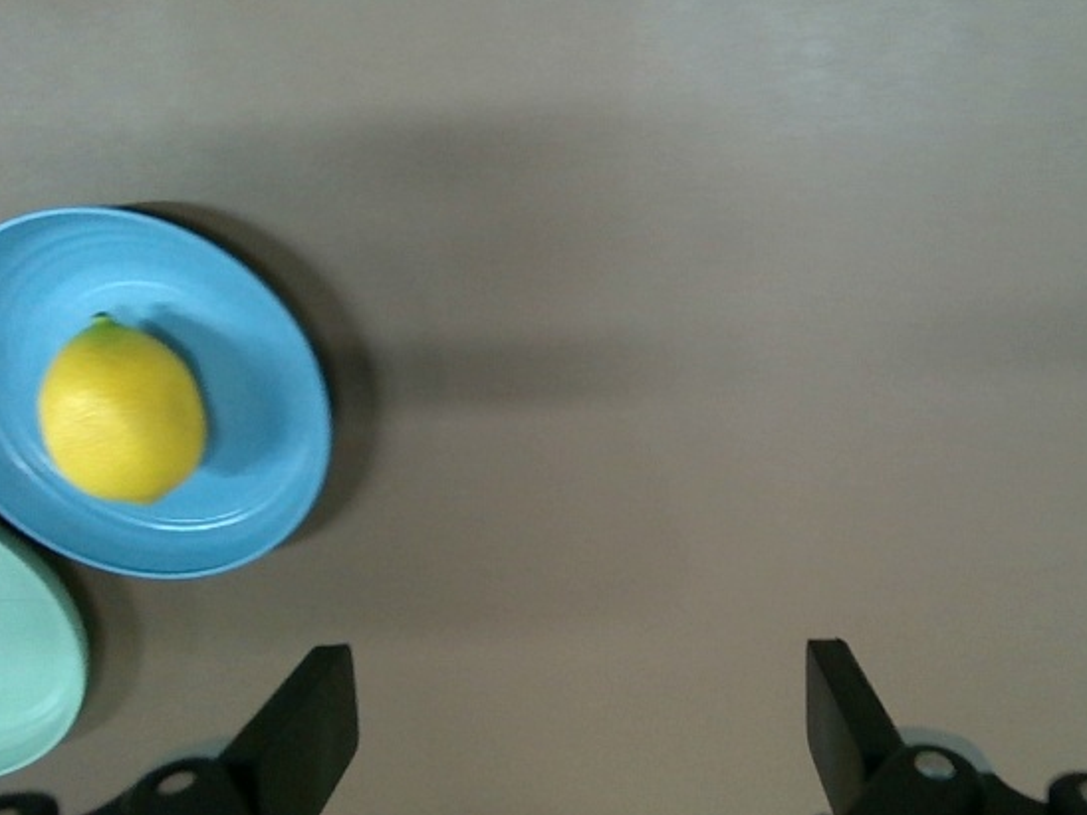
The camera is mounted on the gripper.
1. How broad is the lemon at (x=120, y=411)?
78 millimeters
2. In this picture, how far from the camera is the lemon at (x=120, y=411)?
339 millimeters
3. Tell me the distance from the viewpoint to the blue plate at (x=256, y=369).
385 millimeters
